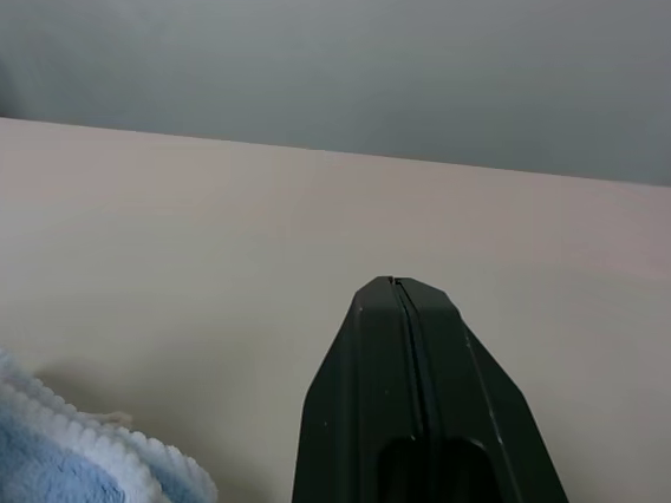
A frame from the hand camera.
The actual distance between the spot at (x=31, y=438) and the spot at (x=377, y=340) is close to 128 mm.
The estimated depth of the spot at (x=362, y=364) from the camera is 65 mm.
From the look of it, the spot at (x=377, y=340) is 69 mm from the camera.
The spot at (x=180, y=477) lies at roughly 149 mm from the camera.
From the lens, the spot at (x=31, y=438) is about 140 mm away.
Measured from the camera, the spot at (x=391, y=394) is 62 mm away.
The camera is separated from the spot at (x=427, y=338) by 69 mm.
The image puts the spot at (x=436, y=321) at a depth of 72 mm.
